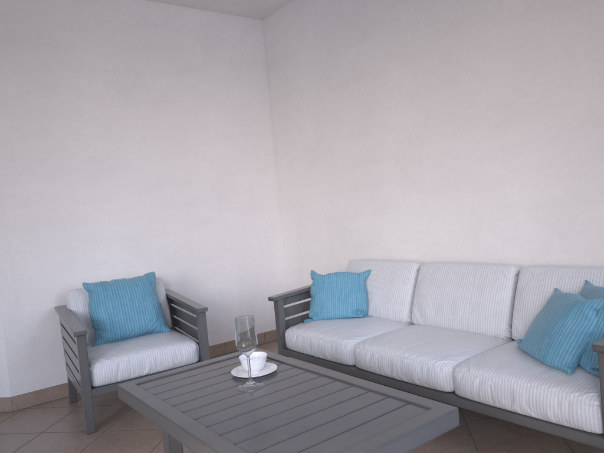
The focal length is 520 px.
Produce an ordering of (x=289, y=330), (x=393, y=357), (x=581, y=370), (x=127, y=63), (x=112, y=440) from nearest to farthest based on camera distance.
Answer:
(x=581, y=370) < (x=393, y=357) < (x=112, y=440) < (x=289, y=330) < (x=127, y=63)

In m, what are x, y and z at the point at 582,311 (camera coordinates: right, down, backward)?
(1.15, 0.35, -2.15)

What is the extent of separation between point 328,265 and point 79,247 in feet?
6.24

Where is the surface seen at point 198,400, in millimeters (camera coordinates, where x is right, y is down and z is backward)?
(-398, 670, -2012)

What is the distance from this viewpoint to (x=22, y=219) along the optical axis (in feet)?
11.6

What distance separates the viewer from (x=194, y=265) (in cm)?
428

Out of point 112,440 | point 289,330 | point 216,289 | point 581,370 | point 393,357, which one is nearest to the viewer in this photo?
point 581,370

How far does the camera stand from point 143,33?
4.07 m

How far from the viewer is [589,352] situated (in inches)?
82.6

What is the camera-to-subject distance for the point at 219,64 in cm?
446

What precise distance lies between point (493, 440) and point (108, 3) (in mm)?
3849

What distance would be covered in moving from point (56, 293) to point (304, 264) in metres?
1.97

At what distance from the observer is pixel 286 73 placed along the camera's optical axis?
14.9 ft

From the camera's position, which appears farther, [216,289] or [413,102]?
[216,289]

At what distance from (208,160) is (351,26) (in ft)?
5.13

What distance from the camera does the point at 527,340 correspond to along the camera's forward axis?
2350mm

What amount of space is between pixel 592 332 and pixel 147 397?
71.0 inches

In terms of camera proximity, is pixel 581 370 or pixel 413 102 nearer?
pixel 581 370

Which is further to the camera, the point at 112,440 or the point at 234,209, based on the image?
the point at 234,209

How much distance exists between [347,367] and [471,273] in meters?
0.89

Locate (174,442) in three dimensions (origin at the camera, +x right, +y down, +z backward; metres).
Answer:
(-0.52, 0.89, -2.15)

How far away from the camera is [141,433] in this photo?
2921mm

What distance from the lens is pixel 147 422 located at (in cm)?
307
